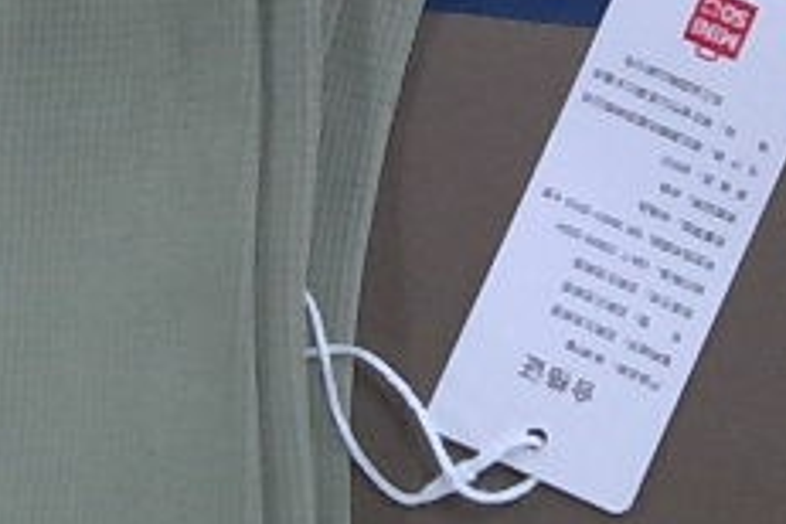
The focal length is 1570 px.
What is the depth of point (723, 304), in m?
0.28
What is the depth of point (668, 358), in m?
0.28
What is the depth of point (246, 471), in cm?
27.5
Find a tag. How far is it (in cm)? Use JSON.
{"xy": [709, 59], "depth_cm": 28.0}
